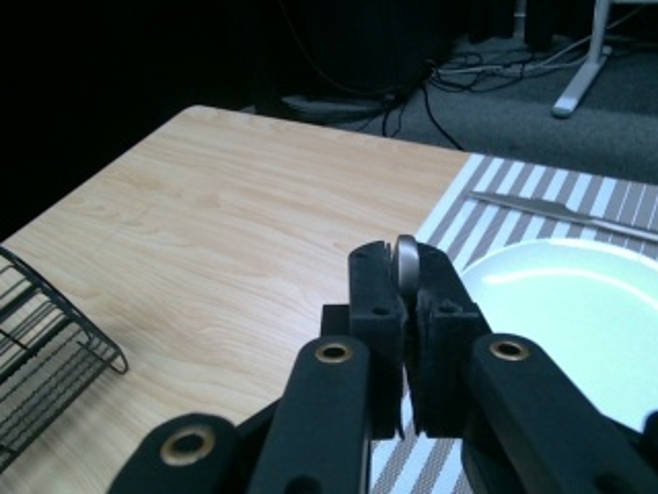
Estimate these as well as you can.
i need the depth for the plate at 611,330 Depth: 31.8 cm.
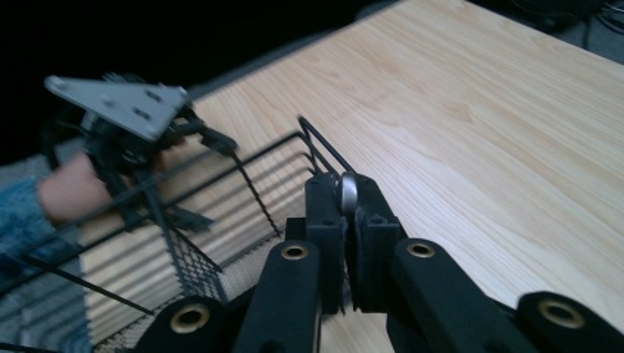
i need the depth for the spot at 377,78 Depth: 40.3 cm.
